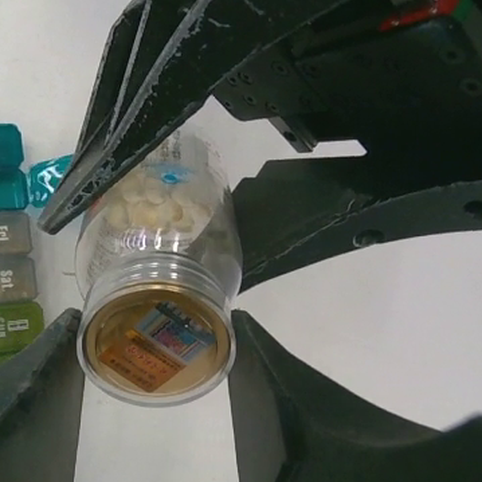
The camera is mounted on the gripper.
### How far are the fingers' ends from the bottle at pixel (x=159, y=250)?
Around 0.024 meters.

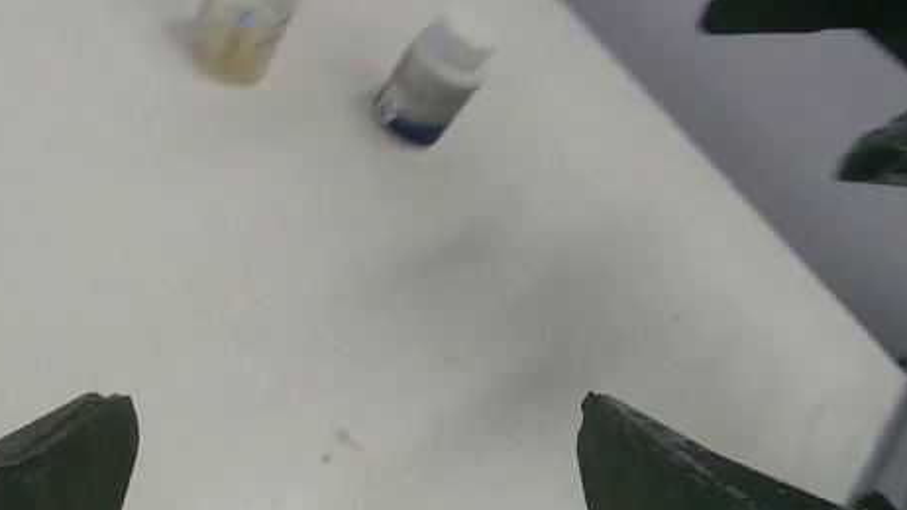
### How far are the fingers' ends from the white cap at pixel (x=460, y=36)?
Around 0.358 meters.

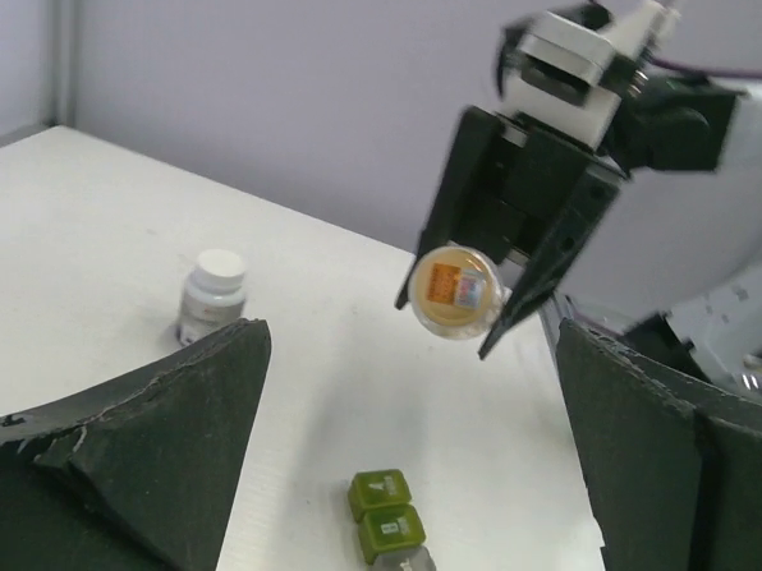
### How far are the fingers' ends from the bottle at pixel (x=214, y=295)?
Around 0.294 meters.

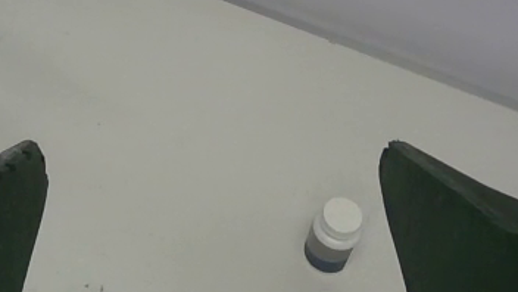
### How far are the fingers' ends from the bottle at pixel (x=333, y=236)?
Around 0.441 meters.

